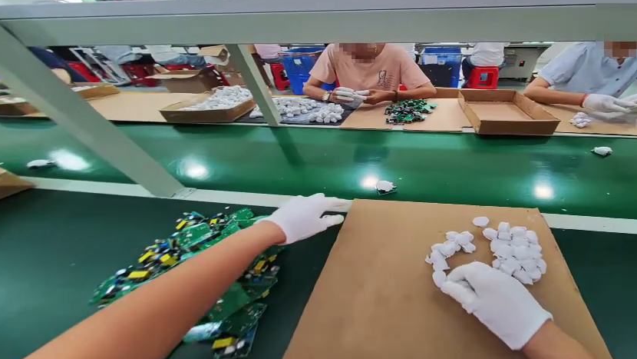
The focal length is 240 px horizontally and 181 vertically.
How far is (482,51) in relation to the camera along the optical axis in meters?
2.055

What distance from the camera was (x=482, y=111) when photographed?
0.831 m

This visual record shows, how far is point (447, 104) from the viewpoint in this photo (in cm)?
85.3

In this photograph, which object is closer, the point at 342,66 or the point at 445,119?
the point at 445,119

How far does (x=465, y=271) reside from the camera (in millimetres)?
299

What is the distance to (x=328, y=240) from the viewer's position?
18.90 inches

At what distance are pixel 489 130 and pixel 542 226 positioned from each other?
0.422 m

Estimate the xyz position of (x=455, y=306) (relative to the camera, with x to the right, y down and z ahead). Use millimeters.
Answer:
(181, 227, 311)

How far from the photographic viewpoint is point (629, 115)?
1.685 feet

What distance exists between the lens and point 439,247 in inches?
14.66

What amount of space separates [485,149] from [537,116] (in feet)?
0.826

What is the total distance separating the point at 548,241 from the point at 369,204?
334mm

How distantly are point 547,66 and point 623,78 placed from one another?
0.339 metres

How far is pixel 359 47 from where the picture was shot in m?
0.916

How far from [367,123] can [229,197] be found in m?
0.511

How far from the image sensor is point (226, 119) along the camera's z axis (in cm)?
113.4

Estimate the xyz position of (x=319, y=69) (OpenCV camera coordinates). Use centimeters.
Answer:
(-0.2, -69.6, 114.1)

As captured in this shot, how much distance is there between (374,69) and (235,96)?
66.9 centimetres

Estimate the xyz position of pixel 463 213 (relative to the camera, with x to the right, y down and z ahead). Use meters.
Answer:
(0.263, 0.091, 0.403)
